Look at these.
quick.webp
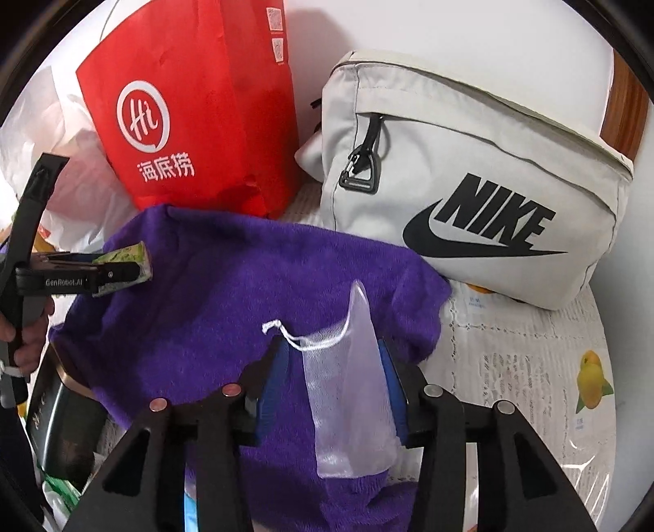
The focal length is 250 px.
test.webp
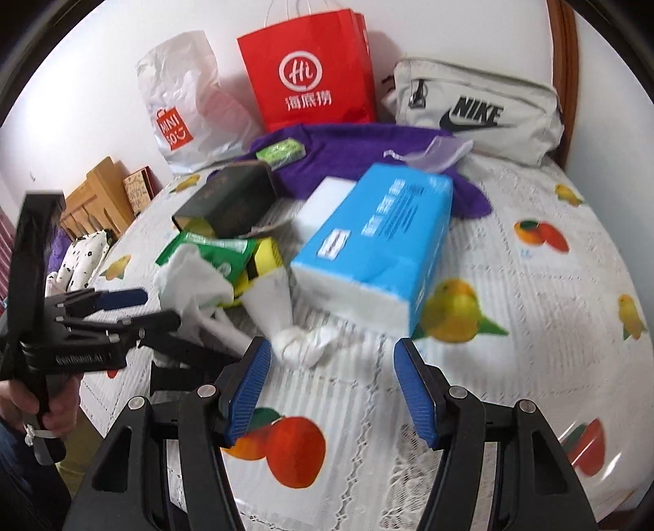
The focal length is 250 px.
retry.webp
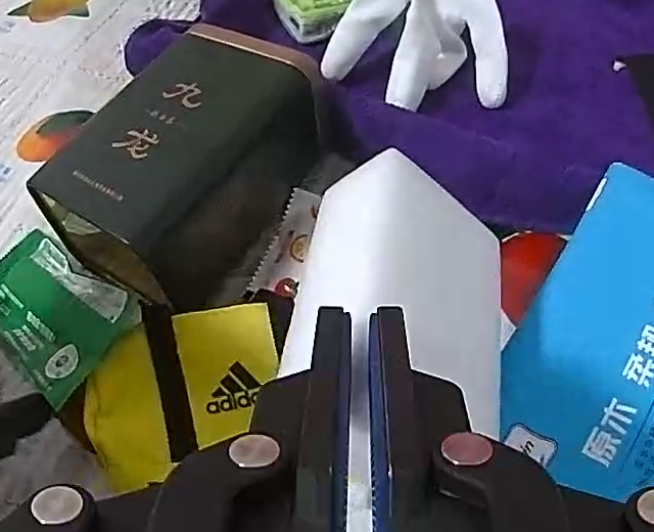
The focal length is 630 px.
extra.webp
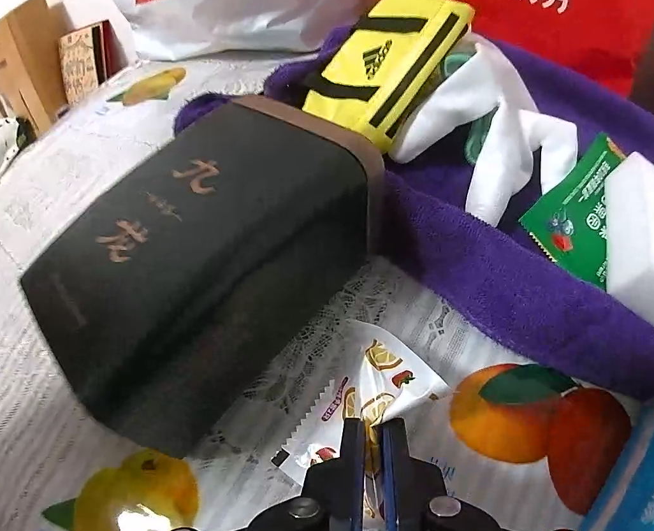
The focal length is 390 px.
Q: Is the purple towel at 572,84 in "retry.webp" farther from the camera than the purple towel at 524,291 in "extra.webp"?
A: Yes.
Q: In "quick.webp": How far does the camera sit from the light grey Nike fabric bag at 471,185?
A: Approximately 14.8 cm.
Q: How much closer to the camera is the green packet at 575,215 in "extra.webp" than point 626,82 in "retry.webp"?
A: 15.8 cm.
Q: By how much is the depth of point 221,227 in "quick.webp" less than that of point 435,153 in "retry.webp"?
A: 4.0 cm.
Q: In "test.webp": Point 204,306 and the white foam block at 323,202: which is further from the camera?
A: The white foam block at 323,202.
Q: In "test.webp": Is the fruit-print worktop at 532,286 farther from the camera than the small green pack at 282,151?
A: No.
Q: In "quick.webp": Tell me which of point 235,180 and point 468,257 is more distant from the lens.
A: Point 235,180.
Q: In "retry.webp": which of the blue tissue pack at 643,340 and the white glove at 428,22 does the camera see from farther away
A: The white glove.
